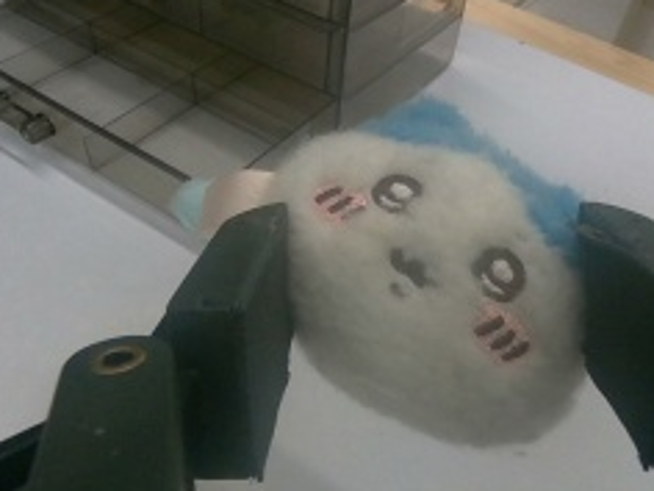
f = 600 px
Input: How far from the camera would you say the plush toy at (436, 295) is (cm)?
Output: 9 cm
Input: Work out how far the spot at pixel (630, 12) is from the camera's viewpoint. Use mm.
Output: 1387 mm
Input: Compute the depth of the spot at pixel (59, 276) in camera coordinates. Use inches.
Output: 9 in
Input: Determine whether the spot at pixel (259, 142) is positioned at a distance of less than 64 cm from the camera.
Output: Yes
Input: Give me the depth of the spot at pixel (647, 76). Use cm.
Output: 43 cm
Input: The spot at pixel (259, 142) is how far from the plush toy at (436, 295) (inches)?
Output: 9 in
